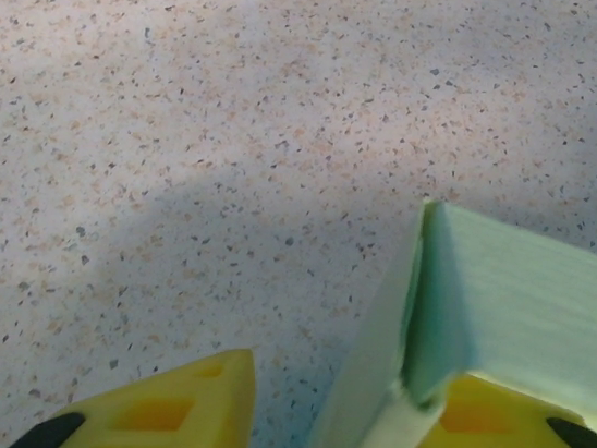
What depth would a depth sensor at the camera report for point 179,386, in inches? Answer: ~2.9 inches.
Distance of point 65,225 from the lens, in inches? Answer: ~6.5 inches.
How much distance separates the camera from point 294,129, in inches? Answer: ~7.3 inches.
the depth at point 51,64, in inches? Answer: ~7.6 inches.
